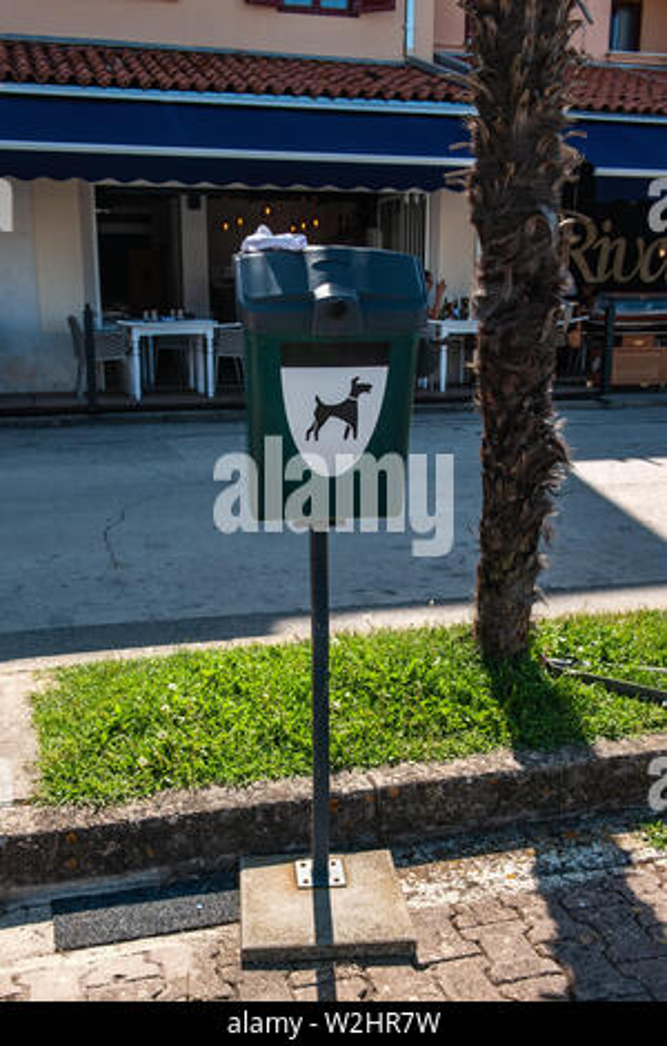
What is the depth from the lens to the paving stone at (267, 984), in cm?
266.8
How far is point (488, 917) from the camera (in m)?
2.980
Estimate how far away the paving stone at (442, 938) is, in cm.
286.9
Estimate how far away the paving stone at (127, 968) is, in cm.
275.2
